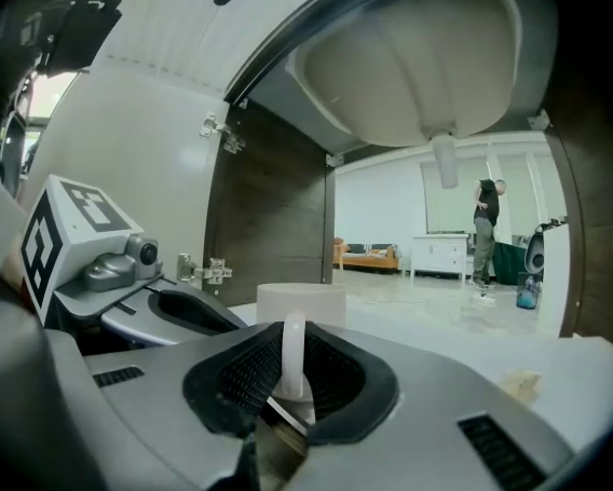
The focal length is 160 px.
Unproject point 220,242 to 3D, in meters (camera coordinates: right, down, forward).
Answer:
(-0.171, -0.006, 0.299)

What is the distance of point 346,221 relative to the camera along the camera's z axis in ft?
14.385

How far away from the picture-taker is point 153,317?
0.217 feet

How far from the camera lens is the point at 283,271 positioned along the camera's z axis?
426 millimetres

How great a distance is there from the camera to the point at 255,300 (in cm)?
36.2

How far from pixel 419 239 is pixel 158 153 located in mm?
3528

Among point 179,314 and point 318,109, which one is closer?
point 179,314

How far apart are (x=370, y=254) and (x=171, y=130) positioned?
3603 millimetres

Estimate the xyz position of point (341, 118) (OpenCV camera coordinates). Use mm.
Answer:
(90, -306, 333)

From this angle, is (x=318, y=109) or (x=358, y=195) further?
(x=358, y=195)

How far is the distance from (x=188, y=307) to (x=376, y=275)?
3.282 m

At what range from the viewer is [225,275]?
1.001 ft

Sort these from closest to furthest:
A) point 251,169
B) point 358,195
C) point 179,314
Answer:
1. point 179,314
2. point 251,169
3. point 358,195

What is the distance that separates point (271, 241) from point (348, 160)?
0.434 m

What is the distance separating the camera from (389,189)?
144.04 inches

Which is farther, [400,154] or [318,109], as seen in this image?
[400,154]

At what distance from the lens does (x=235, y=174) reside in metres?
0.318

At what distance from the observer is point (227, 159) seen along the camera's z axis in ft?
0.984

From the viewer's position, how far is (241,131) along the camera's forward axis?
31.9cm

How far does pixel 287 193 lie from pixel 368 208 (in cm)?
400.0

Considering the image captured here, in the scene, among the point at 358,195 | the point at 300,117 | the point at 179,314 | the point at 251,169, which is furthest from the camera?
the point at 358,195

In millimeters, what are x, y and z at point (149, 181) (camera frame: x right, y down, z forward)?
(-248, -103, 183)

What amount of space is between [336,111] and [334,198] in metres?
0.317
